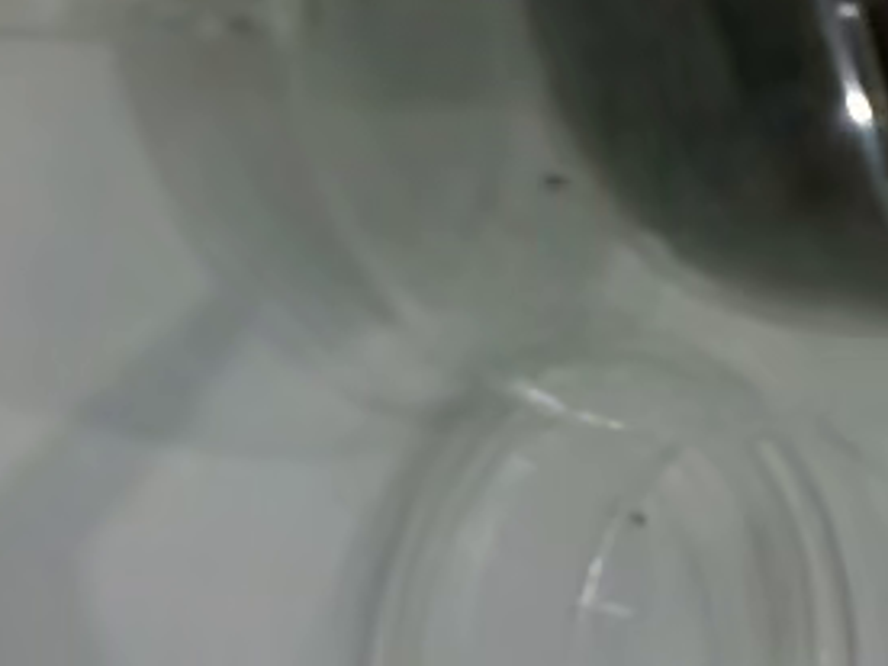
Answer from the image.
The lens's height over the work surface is 16.8 cm.
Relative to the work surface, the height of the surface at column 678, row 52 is 5.8 cm.
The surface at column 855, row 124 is 7.5 cm above the work surface.
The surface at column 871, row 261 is 6.9 cm above the work surface.
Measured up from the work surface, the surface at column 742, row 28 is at 6.7 cm.
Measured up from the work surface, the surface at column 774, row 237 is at 5.9 cm.
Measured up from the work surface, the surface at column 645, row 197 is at 4.3 cm.
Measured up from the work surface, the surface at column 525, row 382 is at 0.0 cm.
